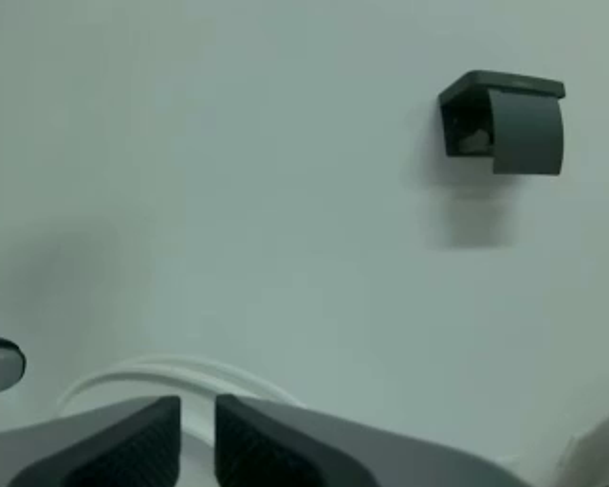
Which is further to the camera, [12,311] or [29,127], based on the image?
[12,311]

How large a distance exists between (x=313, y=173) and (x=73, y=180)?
0.454m

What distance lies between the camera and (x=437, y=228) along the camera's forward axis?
1.559 ft

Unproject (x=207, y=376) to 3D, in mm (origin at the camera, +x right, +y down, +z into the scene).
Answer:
(-66, 99, 191)

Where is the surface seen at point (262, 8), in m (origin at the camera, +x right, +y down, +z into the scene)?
(-0.040, -0.399, 0.417)

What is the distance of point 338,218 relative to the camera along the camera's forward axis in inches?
18.31

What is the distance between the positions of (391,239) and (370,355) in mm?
194

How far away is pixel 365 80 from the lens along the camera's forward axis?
442 millimetres

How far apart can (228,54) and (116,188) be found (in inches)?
12.19

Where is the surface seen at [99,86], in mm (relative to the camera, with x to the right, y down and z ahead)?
(-361, -313, 408)

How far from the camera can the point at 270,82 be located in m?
0.433

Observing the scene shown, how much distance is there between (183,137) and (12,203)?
454 mm

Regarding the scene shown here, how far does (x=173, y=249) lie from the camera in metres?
0.455

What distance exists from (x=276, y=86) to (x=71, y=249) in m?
0.496

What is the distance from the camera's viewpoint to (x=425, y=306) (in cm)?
48.8

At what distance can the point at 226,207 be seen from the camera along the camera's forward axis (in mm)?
452

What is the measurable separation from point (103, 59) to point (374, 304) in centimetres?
66.5

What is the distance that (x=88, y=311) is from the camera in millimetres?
458

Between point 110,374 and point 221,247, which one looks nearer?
point 110,374

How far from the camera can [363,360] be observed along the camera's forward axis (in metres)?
0.493

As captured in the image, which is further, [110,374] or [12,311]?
[12,311]
